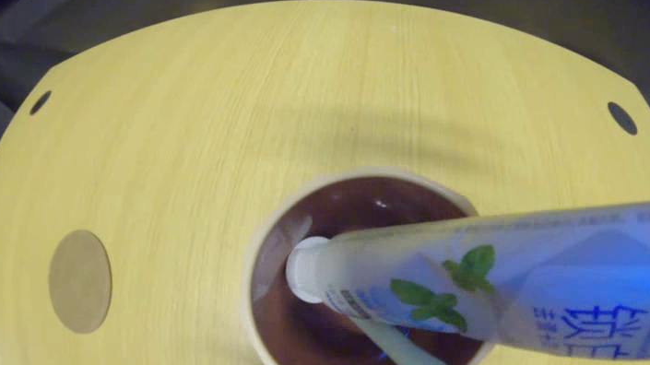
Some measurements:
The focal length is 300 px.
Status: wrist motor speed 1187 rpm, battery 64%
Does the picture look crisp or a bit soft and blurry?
A bit soft and blurry
how far away is the pale wood-grain desktop at x=195, y=176 from the camera in this shot
(Unit: mm)
The depth is 190mm.
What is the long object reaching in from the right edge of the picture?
A whitish tube with a white cap
the depth at point x=321, y=118 (mm)?
207mm or so.
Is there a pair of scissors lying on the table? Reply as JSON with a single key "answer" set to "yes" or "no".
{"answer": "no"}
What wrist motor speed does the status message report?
1187 rpm
